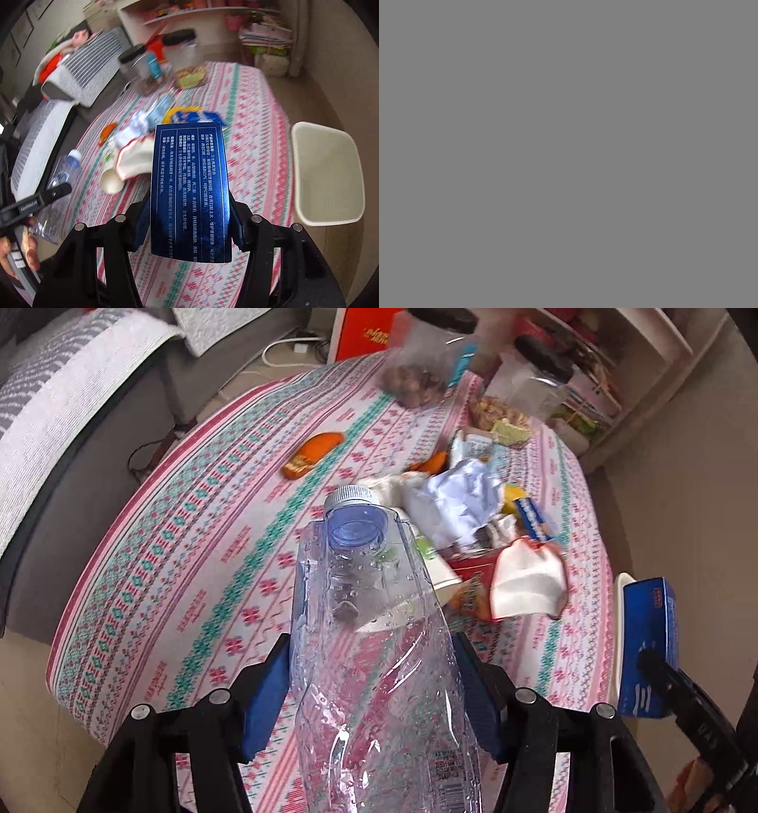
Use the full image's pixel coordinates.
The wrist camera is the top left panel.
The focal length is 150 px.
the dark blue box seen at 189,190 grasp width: 5.4 cm.
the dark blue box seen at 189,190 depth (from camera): 9.7 cm.
